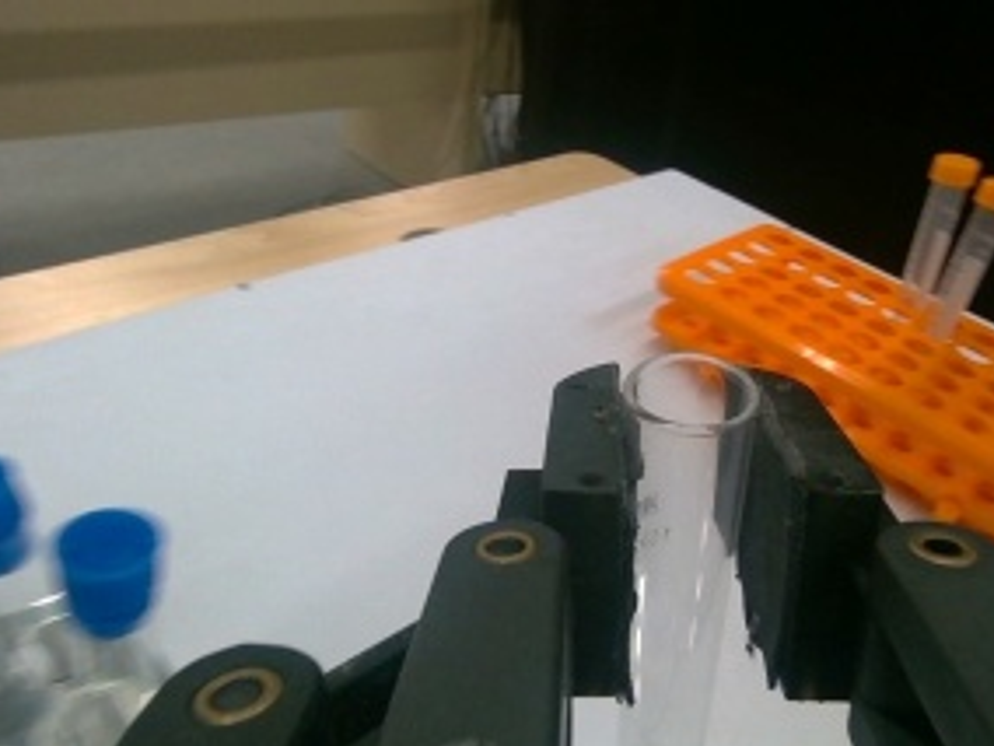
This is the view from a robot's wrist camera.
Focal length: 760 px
Prompt: Between the tube at x=687, y=394 and the blue cap at x=110, y=537, what's the distance? In m, please. Just the number.
Response: 0.103

Prompt: From the image, estimate how long the blue cap at x=110, y=537 really is. In m, please. Just the number.
Response: 0.022

Prompt: Give me the range from the camera to the tube at x=687, y=394. In m, please. Just the number.
Response: 0.100

